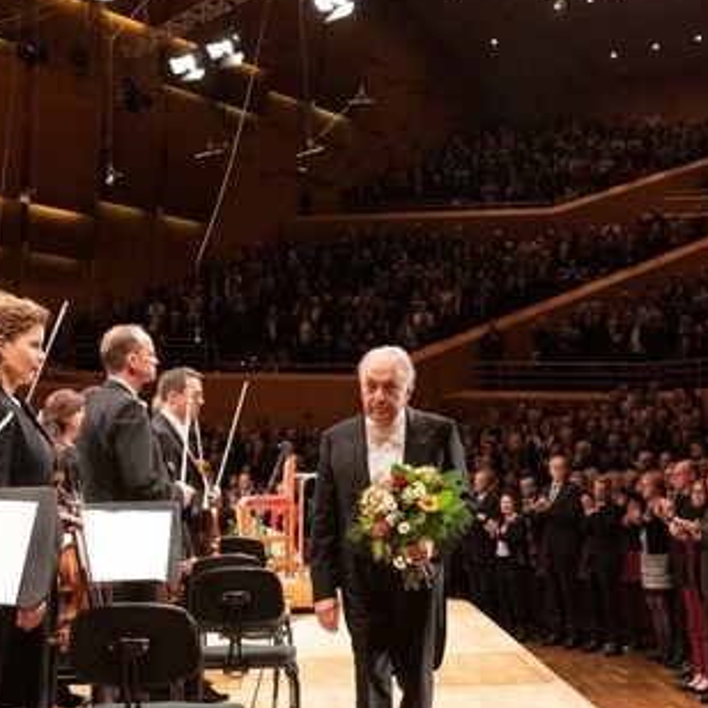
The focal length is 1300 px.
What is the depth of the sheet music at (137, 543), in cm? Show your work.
Opposite edges: (80, 540), (182, 540)
Physical span ≈ 31.9 cm
Span in pixels = 182 - 80 = 102 px
Depth = focal length × physical span / span in pixels = 1300 × 31.9 / 102 = 406.6 cm
